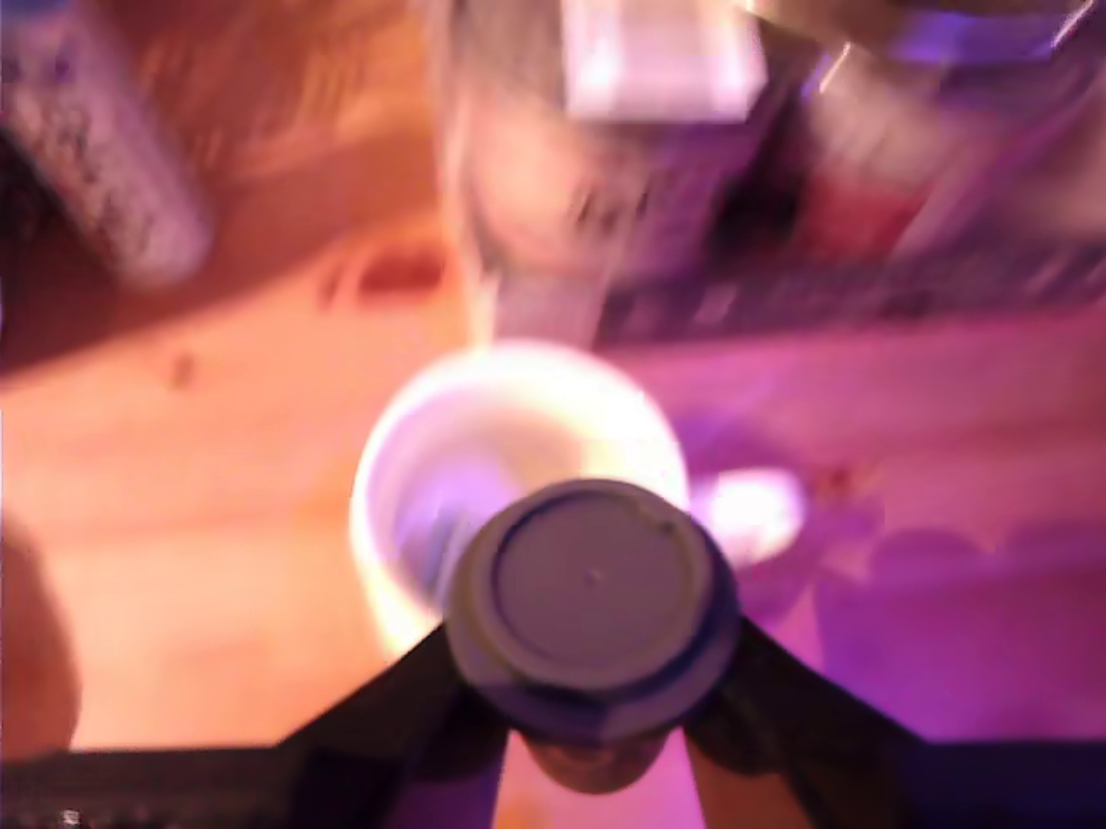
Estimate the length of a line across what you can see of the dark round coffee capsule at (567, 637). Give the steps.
True size ≈ 2.9 cm
Opposite edges: (496, 709), (690, 515)
Size in the image = √((690 - 496)² + (709 - 515)²) = 274 px
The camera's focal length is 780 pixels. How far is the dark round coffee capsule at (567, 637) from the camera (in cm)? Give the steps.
Depth = focal length · true size / size in the image = 780 · 2.9 / 274 = 8.3 cm
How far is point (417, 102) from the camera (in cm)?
36.8
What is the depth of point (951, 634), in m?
0.273
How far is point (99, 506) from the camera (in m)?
0.276
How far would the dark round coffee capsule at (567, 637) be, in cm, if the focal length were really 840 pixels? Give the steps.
Depth = focal length · true size / size in the image = 840 · 2.9 / 274 = 8.9 cm
